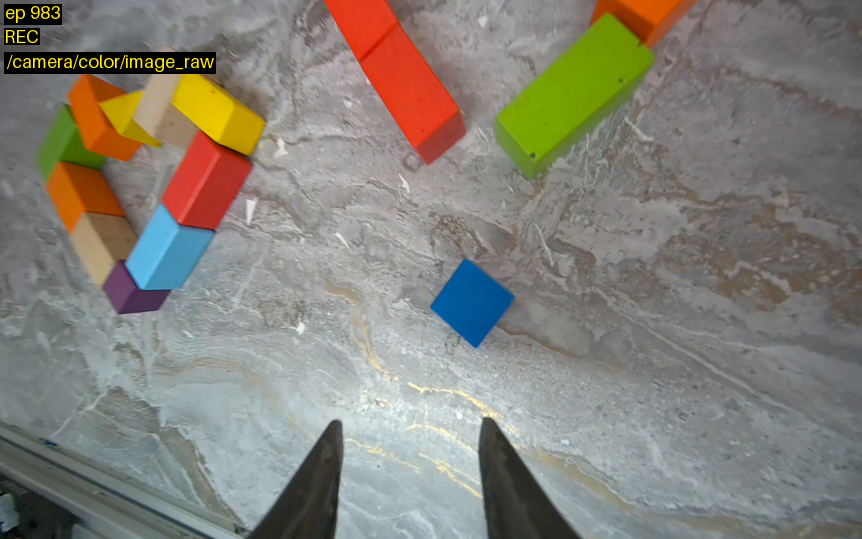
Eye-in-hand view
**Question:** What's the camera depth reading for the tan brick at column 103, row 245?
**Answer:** roughly 24.0 cm

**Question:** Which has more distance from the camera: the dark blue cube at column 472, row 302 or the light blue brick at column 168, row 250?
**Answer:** the light blue brick

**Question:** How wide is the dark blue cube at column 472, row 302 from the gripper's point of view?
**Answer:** roughly 3.0 cm

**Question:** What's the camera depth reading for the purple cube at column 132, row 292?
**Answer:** roughly 22.8 cm

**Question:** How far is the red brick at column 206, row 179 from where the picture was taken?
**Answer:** roughly 20.9 cm

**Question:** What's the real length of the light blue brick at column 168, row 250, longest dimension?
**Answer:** roughly 5.7 cm

